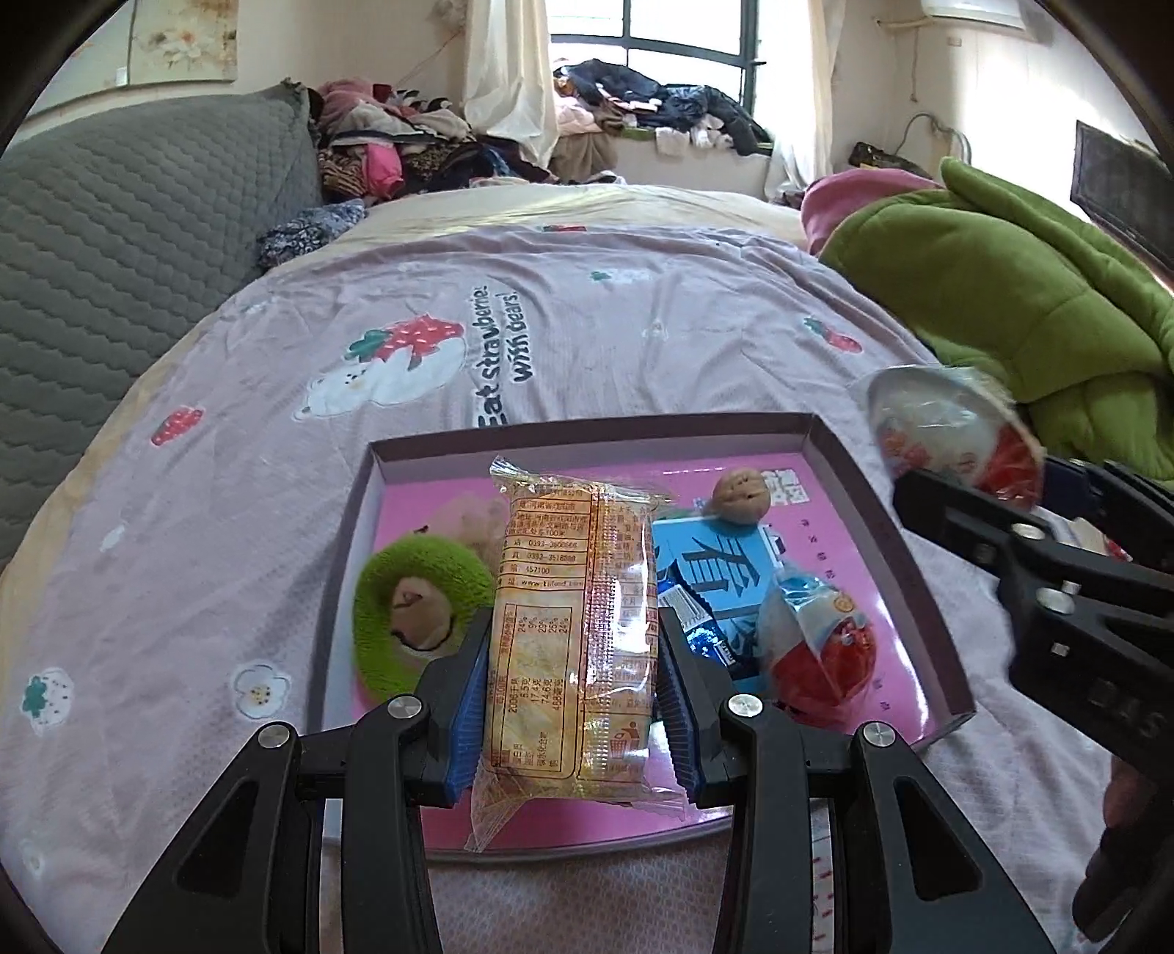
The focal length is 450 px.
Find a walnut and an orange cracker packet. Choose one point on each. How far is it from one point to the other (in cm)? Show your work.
Walnut: at (743, 497), depth ~ 24.0 cm
Orange cracker packet: at (573, 602), depth ~ 10.4 cm
Offset in the image plane ~ 9.6 cm
Depth offset = 24.0 - 10.4 = 13.6 cm
Straight-line distance = sqrt(offset in the image plane**2 + depth offset**2) = sqrt(9.6**2 + 13.6**2) = 16.6 cm
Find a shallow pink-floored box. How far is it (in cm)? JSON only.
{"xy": [844, 456], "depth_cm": 25.8}
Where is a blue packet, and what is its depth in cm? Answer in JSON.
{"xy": [723, 580], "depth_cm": 23.0}
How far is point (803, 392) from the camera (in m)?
0.351
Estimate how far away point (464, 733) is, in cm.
7.6
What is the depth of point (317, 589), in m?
0.218
